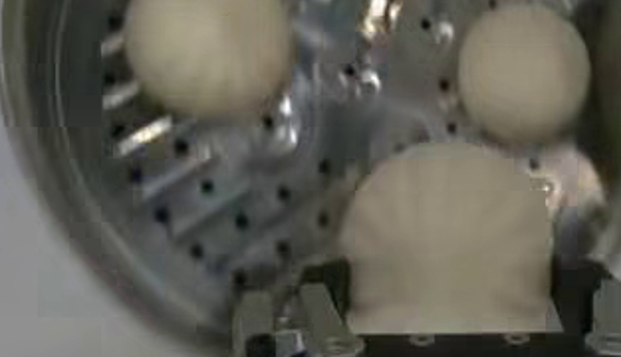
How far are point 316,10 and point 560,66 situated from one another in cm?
13.1

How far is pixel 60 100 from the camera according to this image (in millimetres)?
318

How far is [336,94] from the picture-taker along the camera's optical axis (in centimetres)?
34.9

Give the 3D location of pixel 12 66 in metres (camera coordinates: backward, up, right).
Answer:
(-0.262, 0.042, -0.108)

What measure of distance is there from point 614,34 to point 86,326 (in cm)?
37.1

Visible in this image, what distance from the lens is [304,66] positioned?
0.347 m

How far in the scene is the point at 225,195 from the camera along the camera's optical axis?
1.115 ft

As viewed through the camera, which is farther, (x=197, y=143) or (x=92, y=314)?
(x=92, y=314)

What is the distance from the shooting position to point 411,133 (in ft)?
1.156

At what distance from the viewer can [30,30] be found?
0.906ft

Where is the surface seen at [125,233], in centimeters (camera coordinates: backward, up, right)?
(-32.8, -2.4, -8.4)

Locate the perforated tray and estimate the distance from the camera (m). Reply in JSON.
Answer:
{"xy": [231, 175], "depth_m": 0.341}

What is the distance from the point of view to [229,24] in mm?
294

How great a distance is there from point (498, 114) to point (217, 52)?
0.140 m

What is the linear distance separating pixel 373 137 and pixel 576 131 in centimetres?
10.7

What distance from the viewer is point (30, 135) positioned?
0.864 ft
